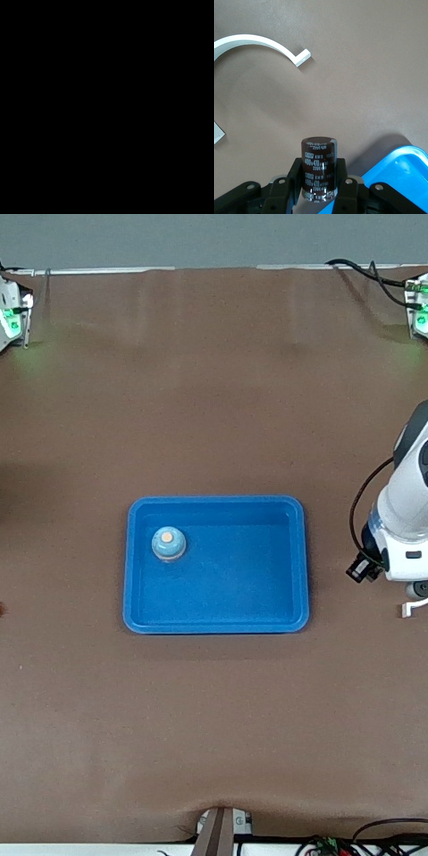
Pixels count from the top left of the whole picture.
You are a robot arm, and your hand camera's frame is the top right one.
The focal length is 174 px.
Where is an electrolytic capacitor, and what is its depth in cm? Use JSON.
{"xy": [318, 168], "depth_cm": 12.9}
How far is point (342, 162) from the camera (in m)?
0.152
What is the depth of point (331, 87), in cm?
25.5
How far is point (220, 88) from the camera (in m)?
0.247
